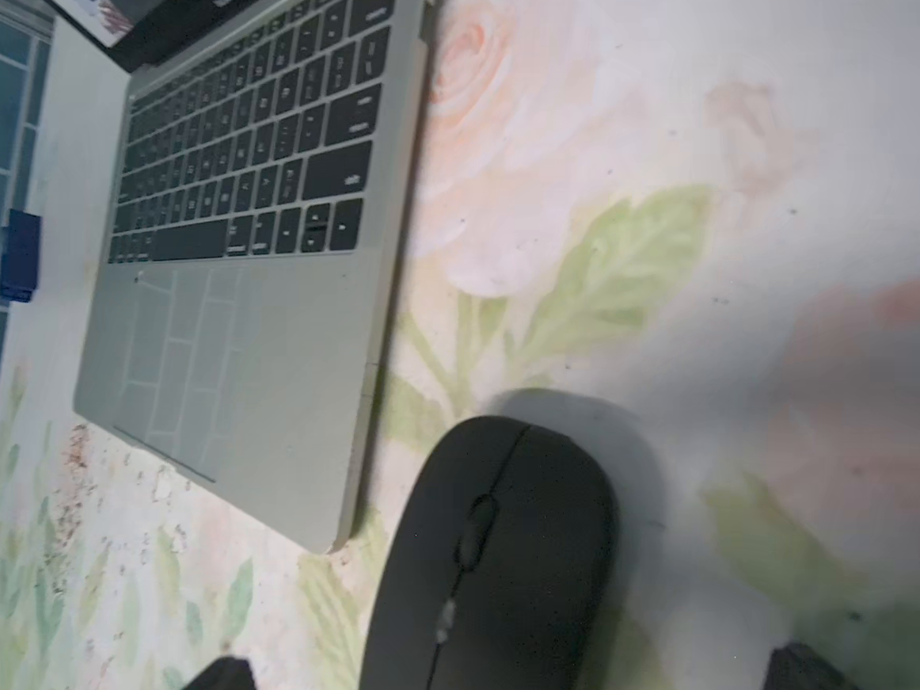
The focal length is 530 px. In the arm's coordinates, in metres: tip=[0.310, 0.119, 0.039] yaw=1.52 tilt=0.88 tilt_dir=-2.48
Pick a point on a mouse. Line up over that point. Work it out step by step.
Mouse: pixel (497, 569)
Where the gripper would land: (530, 658)
Error right in the picture ≈ -0.009 m
Error up in the picture ≈ 0.015 m
Picture right, in the arm's axes = (cos(yaw), sin(yaw)) = (cos(1.52), sin(1.52)) = (0.051, 0.999)
Picture up, in the arm's axes = (-sin(yaw), cos(yaw)) = (-0.999, 0.051)
Move = error right · picture right + error up · picture up = -0.009 · (0.051, 0.999) + 0.015 · (-0.999, 0.051) = (-0.015, -0.008) m
New position = tip + move = (0.310, 0.119) + (-0.015, -0.008) = (0.295, 0.111) m
Distance to move = √((-0.015)² + (-0.008)²) = 0.017 m
Lined up to begin with (within 0.02 m)? 0.017 < 0.02, so yes
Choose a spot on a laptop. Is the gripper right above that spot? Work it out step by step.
Laptop: pixel (270, 41)
Where the gripper would land: (530, 658)
Error right in the picture ≈ -0.152 m
Error up in the picture ≈ 0.207 m
Picture right, in the arm's axes = (cos(yaw), sin(yaw)) = (cos(1.52), sin(1.52)) = (0.051, 0.999)
Picture up, in the arm's axes = (-sin(yaw), cos(yaw)) = (-0.999, 0.051)
Move = error right · picture right + error up · picture up = -0.152 · (0.051, 0.999) + 0.207 · (-0.999, 0.051) = (-0.215, -0.141) m
New position = tip + move = (0.310, 0.119) + (-0.215, -0.141) = (0.095, -0.022) m
Distance to move = √((-0.215)² + (-0.141)²) = 0.257 m
Lined up (within 0.02 m)? 0.257 ≥ 0.02, so no
